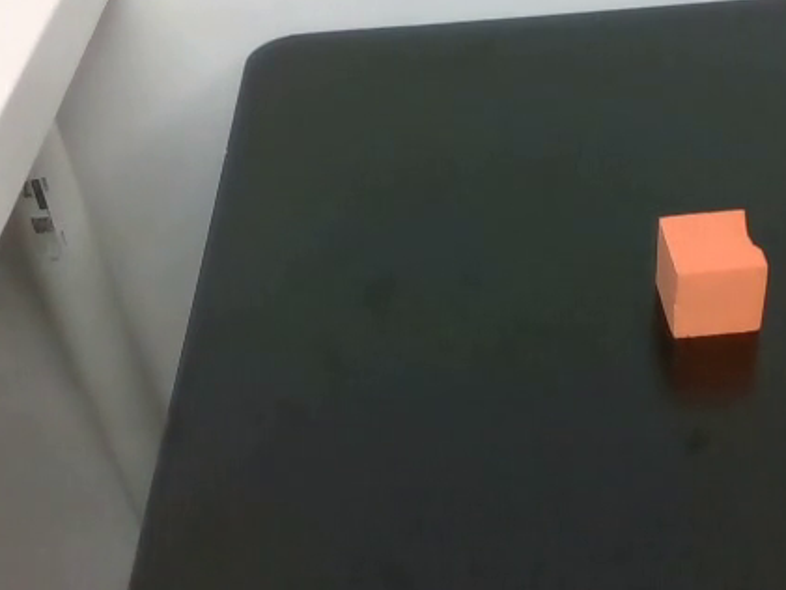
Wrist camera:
If you cut the picture in two and binned the half with the orange cube near (710, 258), which half, right or left, did you bin? Answer: right
If you stood in front of the camera looking at it, would the orange cube near (710, 258) be on your right? Answer: no
